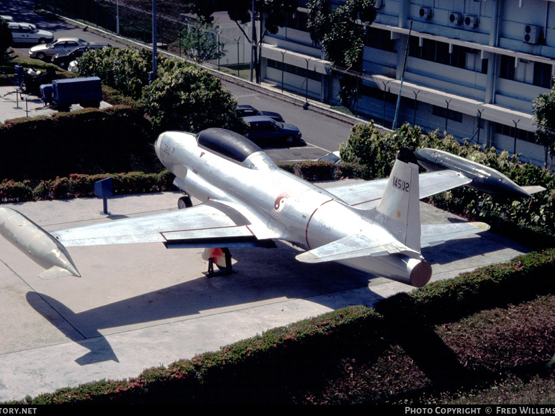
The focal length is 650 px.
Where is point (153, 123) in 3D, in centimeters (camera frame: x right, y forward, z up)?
(-703, 3647, 479)

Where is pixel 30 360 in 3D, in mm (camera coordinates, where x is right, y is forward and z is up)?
(-6845, 17799, -4232)

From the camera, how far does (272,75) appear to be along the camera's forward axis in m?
68.4

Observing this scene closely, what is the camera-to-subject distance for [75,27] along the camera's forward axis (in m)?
75.7

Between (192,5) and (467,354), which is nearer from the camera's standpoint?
(467,354)

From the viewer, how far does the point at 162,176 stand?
32.5 meters

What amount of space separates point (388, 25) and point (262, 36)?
15.1 meters

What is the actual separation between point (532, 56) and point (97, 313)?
36651 mm

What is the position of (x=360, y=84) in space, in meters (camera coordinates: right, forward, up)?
(7.50, 58.64, 11.14)

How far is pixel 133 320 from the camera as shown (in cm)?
2041

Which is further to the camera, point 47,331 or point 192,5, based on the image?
point 192,5

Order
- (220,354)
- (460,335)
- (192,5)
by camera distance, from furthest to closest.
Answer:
(192,5), (460,335), (220,354)

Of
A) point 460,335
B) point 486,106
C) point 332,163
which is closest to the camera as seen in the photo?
point 460,335

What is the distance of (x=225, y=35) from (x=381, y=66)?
22.4m

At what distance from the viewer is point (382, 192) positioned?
27344mm

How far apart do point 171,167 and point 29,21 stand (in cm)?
5544

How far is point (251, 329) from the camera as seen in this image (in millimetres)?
20178

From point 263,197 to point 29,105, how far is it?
23.8 m

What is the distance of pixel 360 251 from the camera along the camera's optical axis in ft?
62.0

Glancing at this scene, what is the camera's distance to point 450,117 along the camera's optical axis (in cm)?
5289

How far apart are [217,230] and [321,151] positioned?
2489 centimetres

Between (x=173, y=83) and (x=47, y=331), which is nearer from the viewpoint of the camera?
(x=47, y=331)

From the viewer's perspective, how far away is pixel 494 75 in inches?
1928
